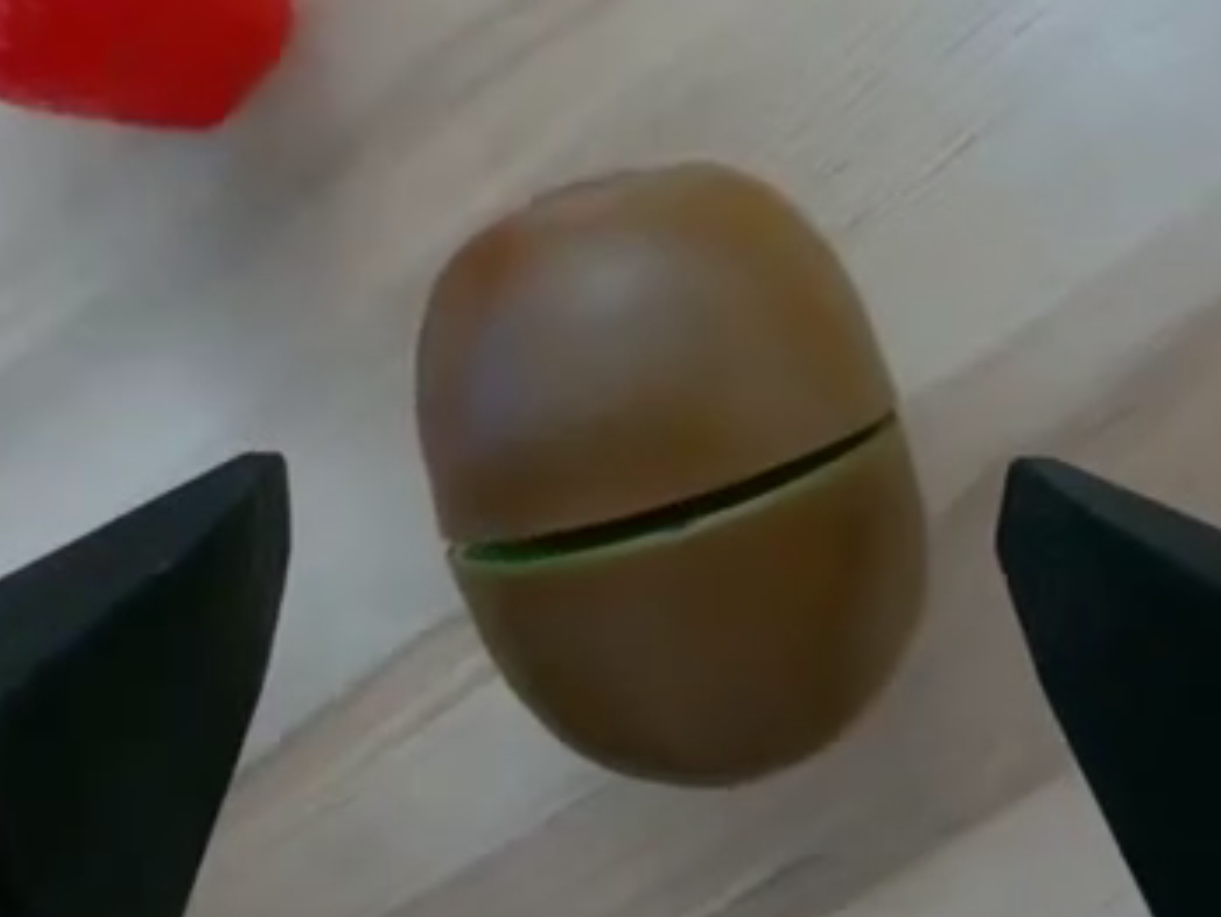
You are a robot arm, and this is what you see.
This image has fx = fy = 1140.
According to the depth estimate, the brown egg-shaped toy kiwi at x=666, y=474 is 107 mm from the camera.
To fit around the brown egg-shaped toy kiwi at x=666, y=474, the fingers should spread 47 mm.
